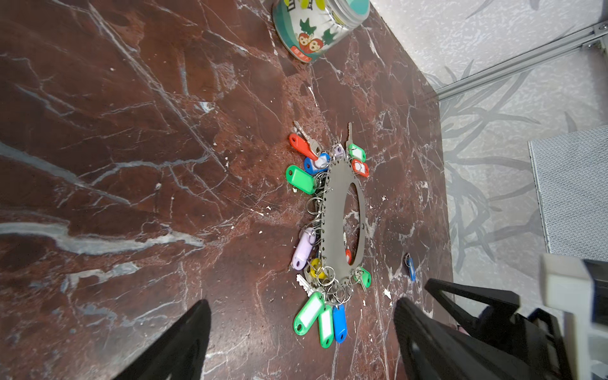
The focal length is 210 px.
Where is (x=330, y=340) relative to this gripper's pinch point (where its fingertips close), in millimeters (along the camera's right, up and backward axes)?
(35, -126, -173)

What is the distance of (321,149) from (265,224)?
132 mm

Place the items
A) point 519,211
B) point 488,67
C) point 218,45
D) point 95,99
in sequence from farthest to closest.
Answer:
point 488,67 → point 519,211 → point 218,45 → point 95,99

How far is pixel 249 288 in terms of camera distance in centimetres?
20.6

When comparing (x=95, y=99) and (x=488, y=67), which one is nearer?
(x=95, y=99)

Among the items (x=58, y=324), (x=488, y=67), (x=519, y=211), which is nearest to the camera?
(x=58, y=324)

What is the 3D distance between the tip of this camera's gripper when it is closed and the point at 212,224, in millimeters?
127

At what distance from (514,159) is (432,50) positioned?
38.4cm

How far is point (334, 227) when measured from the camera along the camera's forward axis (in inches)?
11.19

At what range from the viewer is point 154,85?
172mm

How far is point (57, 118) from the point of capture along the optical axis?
13.4 cm

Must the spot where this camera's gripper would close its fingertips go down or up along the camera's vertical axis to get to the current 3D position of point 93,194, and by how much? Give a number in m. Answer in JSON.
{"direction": "up", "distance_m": 0.047}

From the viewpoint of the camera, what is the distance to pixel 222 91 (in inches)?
8.30

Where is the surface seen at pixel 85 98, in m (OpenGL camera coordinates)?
(-0.147, 0.057, -0.144)

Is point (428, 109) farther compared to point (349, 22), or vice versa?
point (428, 109)

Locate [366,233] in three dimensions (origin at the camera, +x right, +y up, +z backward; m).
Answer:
(0.106, -0.070, -0.355)

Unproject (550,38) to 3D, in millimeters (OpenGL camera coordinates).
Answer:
(668, 380, -576)

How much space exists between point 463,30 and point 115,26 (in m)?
0.751

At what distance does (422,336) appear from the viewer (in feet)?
0.237

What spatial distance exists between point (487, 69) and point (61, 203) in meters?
0.988

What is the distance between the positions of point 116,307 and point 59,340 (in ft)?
0.087

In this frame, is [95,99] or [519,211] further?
[519,211]

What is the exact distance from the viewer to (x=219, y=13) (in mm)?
218

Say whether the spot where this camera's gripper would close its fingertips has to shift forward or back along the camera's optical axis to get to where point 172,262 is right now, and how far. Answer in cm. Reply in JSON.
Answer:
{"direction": "forward", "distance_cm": 7.3}

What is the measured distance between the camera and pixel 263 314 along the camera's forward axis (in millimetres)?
214

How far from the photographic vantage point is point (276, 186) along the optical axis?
0.243 meters

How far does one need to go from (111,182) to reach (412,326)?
0.194 meters
